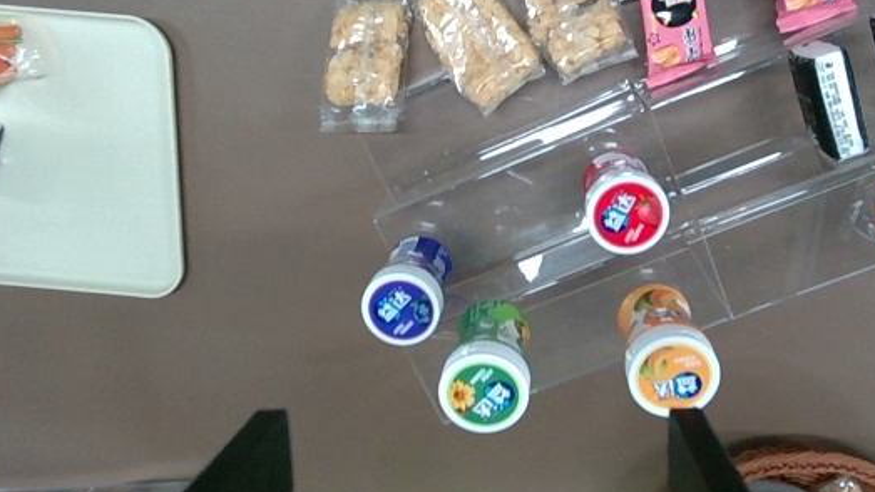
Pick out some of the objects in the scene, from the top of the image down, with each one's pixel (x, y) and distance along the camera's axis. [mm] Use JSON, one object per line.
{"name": "small round-lidded bottle", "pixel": [626, 208], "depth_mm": 420}
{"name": "white round object", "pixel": [636, 238], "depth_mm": 425}
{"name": "white round object", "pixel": [402, 305], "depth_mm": 439}
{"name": "small round-lidded bottle", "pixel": [670, 363], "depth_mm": 377}
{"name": "white round object", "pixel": [700, 382], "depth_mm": 381}
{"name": "white round object", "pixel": [484, 385], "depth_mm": 383}

